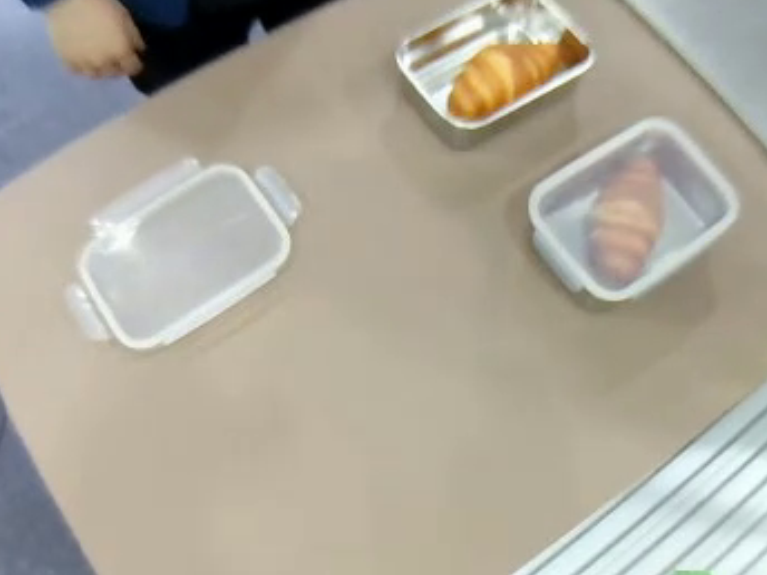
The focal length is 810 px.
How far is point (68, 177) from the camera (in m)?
0.752
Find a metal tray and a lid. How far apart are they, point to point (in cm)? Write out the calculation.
Metal tray: at (498, 54), depth ≈ 77.1 cm
Lid: at (186, 246), depth ≈ 73.2 cm
Difference in the image plane ≈ 36.0 cm
Depth difference = 77.1 − 73.2 = 3.9 cm
Total distance = √(difference in the image plane² + depth difference²) = √(36.0² + 3.9²) = 36.2 cm
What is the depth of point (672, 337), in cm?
75.4
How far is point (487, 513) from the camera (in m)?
0.693
